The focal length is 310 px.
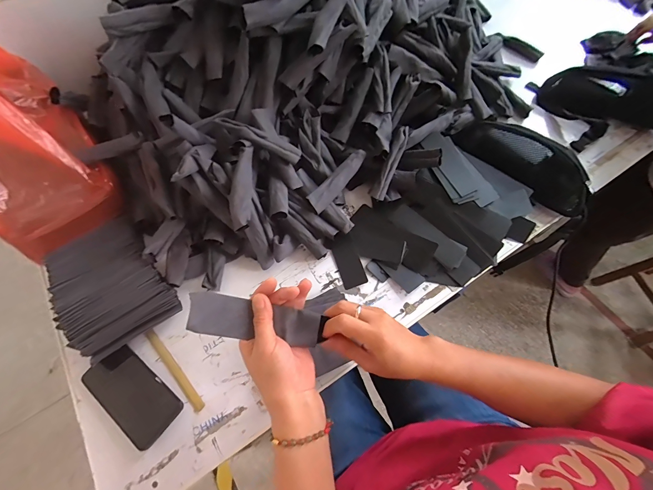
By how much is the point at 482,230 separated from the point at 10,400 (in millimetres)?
1799

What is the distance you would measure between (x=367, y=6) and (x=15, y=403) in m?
1.822

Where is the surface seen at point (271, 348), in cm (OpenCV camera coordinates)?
(-5.7, 10.8, 32.4)

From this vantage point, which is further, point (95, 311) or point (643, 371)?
point (643, 371)

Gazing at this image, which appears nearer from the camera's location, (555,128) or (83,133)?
(83,133)

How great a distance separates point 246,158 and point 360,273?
11.12 inches

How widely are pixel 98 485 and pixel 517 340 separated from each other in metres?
1.367

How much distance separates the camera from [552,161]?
60.2 cm

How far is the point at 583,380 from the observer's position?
0.360 meters

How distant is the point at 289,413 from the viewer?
31.6 centimetres

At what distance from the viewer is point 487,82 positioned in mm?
712

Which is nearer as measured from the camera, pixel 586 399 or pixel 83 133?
pixel 586 399

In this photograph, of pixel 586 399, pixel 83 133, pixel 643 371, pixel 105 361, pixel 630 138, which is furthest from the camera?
pixel 643 371

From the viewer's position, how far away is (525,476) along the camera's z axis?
10.32 inches

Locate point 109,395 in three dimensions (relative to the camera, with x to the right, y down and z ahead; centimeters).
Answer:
(-34.0, 23.5, 48.6)

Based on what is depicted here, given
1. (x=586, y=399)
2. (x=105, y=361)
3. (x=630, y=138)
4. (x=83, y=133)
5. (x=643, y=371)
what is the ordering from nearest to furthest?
(x=586, y=399) → (x=105, y=361) → (x=83, y=133) → (x=630, y=138) → (x=643, y=371)

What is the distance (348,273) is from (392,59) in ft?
1.444

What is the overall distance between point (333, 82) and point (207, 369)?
0.561m

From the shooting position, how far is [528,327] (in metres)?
1.277

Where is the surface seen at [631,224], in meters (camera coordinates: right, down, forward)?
(0.826, -0.056, 0.842)

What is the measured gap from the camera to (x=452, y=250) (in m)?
0.570

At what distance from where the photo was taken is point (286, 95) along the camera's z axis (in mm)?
576

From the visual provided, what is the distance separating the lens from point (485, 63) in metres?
0.744
